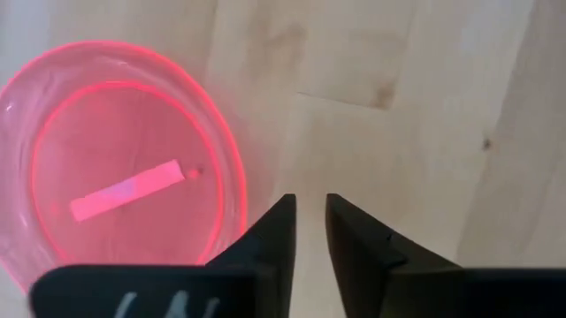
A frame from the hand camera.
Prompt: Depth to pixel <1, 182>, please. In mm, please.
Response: Approx. 167 mm

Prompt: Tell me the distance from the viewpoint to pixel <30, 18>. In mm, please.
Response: Approx. 154 mm

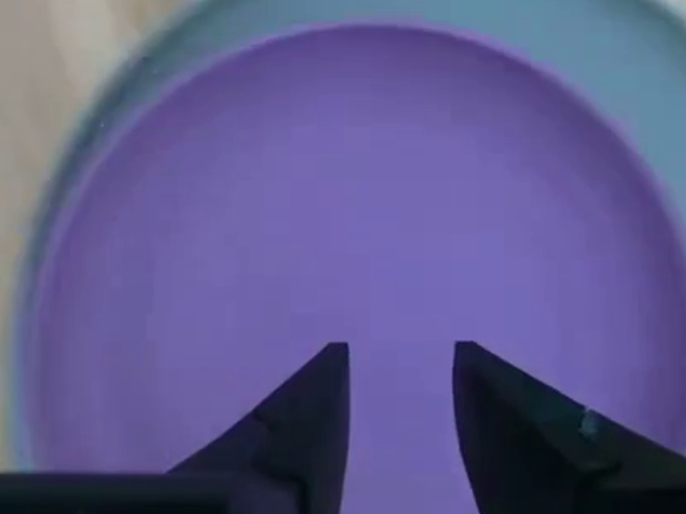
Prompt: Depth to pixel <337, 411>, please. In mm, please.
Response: Approx. 80 mm

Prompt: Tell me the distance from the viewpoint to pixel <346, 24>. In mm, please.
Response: Approx. 177 mm

